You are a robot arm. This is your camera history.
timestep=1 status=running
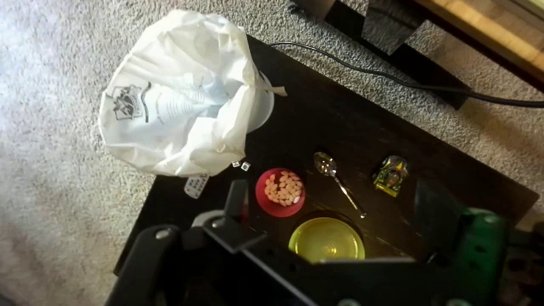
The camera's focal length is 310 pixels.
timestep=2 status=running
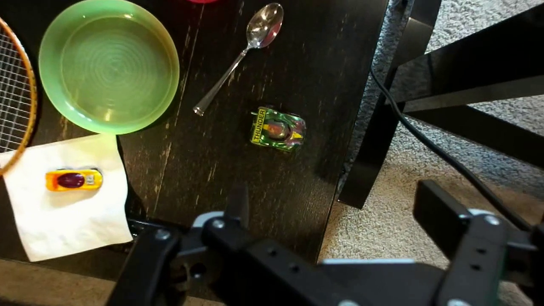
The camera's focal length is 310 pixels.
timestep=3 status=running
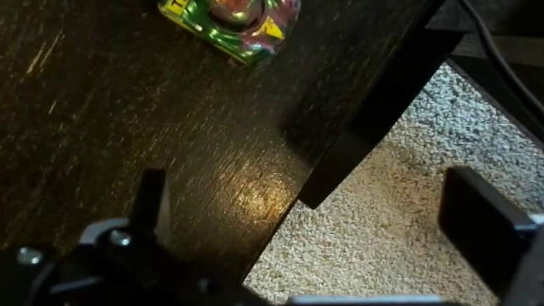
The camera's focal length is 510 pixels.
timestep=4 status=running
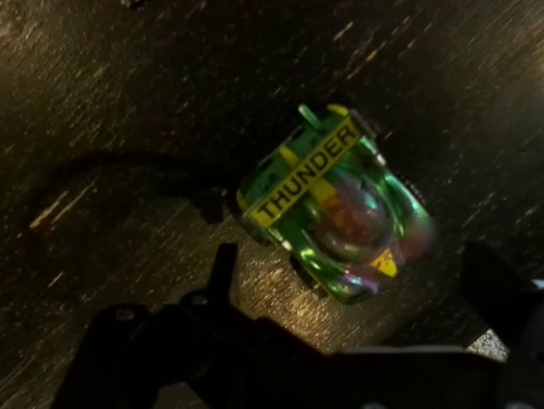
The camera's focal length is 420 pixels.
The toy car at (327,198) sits 0.141 meters from the camera.
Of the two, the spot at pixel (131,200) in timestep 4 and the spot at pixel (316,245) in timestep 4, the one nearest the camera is the spot at pixel (316,245) in timestep 4.
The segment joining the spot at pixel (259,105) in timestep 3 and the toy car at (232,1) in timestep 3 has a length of 0.086 meters.
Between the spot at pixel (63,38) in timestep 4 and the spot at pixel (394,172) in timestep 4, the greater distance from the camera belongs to the spot at pixel (394,172) in timestep 4.
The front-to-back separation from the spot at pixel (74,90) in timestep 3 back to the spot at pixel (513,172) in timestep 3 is 0.598 meters.
